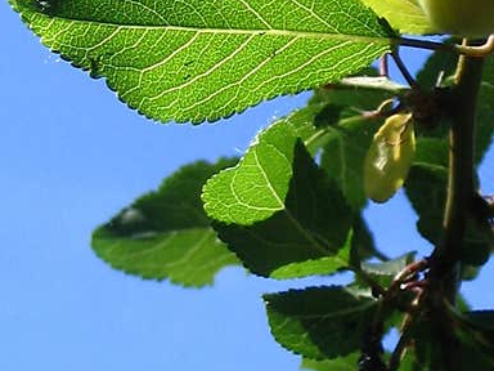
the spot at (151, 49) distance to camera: 10.3 in
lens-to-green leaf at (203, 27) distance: 10.4 in
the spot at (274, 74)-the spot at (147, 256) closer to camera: The spot at (274, 74)
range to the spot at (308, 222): 12.0 in
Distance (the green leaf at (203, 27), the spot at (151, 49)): 0.4 in
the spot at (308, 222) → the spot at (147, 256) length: 3.3 in
